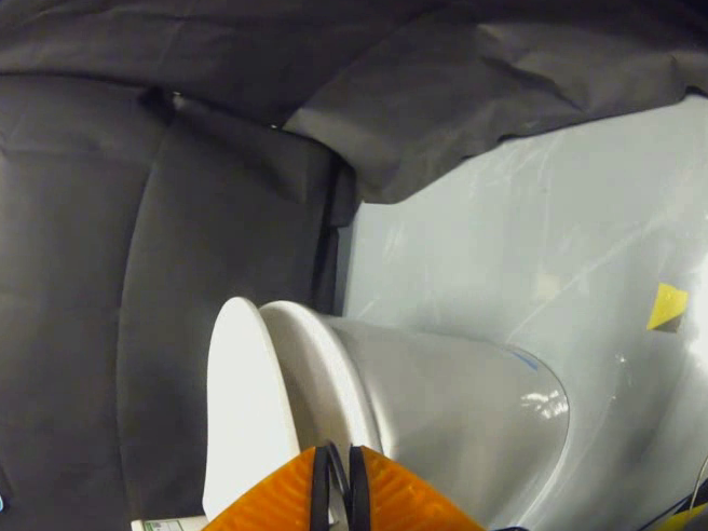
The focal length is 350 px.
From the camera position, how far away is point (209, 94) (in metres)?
0.634

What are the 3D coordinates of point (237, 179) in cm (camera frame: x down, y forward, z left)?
(-22.2, 72.8, 24.9)

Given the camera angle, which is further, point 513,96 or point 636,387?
point 513,96

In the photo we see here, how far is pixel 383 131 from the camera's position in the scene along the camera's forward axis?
756 mm

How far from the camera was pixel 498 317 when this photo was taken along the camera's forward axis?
50.2cm

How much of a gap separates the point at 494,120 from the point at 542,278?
1.234 ft

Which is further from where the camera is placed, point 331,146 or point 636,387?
point 331,146

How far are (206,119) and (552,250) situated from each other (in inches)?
28.53

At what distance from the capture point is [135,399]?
611mm

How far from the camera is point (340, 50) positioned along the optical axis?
526 millimetres

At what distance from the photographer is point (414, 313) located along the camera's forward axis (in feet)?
2.235

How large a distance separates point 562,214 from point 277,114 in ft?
2.107

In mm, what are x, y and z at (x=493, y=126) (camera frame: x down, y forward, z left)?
(-320, 609, -271)

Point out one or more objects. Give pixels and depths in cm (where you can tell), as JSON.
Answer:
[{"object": "shiny grey floor", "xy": [611, 234], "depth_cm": 37.7}, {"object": "black cloth wall", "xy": [71, 342], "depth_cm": 52.9}, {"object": "white glossy ceramic toilet bowl", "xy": [460, 412]}]

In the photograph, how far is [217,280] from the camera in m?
0.719

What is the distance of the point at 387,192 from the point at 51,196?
30.46 inches

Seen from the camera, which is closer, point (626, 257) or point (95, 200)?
point (626, 257)

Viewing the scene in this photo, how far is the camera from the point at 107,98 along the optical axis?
1.734 feet
